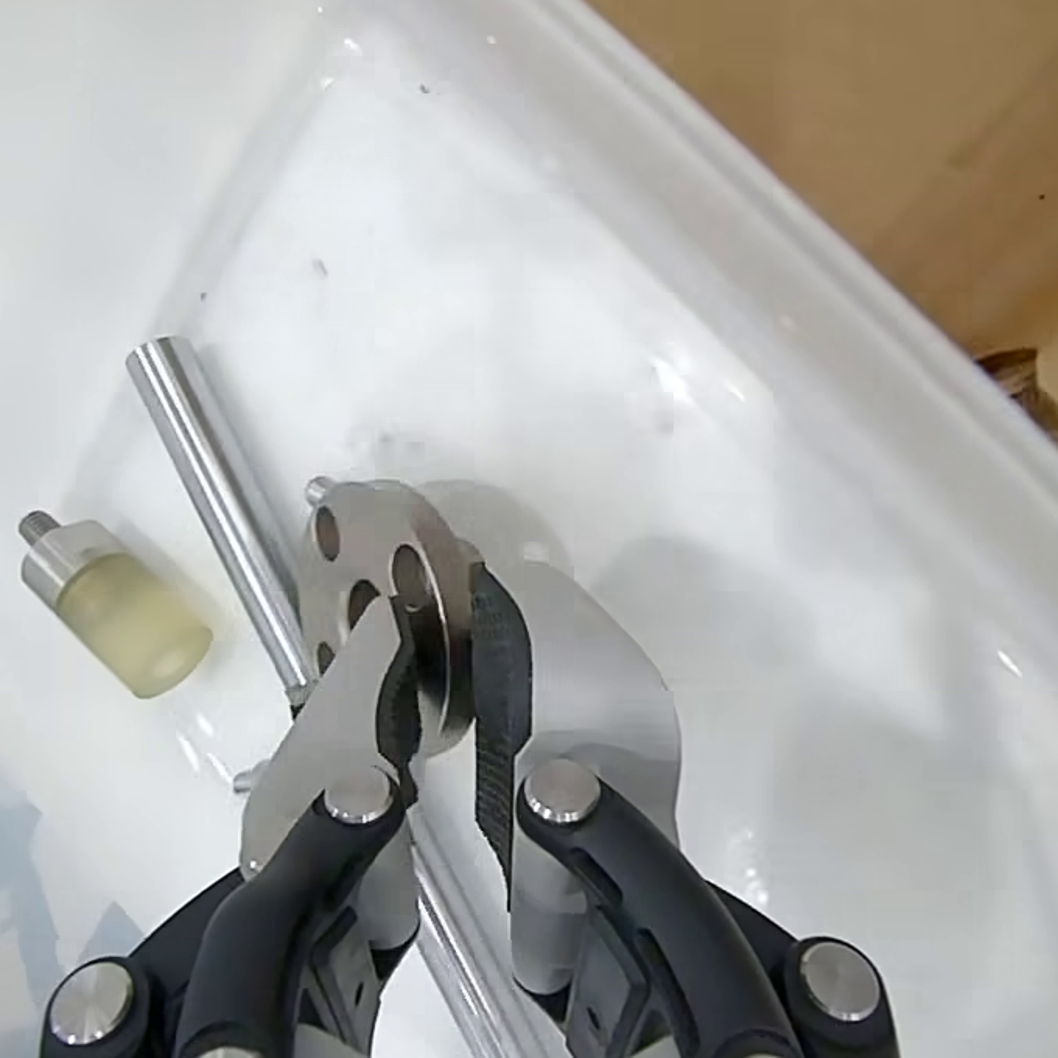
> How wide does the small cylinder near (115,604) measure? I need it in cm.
2.4
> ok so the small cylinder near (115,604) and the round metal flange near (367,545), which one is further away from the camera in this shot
small cylinder
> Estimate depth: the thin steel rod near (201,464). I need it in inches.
7.1
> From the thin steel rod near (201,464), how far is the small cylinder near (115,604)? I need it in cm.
4.3
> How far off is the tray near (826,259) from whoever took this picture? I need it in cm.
12.3
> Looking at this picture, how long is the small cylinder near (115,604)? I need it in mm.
63
